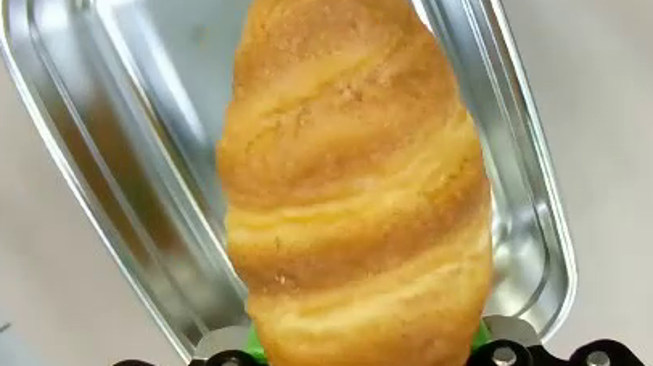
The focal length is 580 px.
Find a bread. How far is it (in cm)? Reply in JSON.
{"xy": [351, 209], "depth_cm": 9.9}
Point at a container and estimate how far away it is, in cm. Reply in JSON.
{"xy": [116, 13], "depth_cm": 19.2}
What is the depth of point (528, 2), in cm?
19.9
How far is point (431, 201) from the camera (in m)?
0.100
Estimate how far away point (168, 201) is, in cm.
20.6
